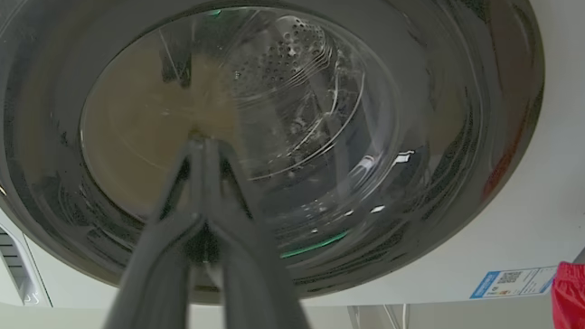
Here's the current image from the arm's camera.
closer one? pixel (354, 201) / pixel (505, 282)
pixel (354, 201)

the camera and pixel (462, 265) more than 10 inches apart?
yes

distance from camera to pixel (484, 91) in inches?
about 15.5 inches

Pixel (532, 99) and pixel (321, 185): which is further from the camera?
pixel (321, 185)

